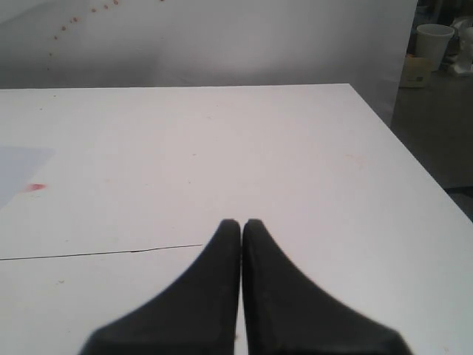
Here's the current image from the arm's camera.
What is the forward (approach-axis) distance from the jaw tips to the red stain seen at (x=32, y=188) (meters)?
Answer:
0.283
How far do I need to slide sideways to line up with the red stain seen at (x=32, y=188) (meters)? Count right as positive.
Answer:
-0.230
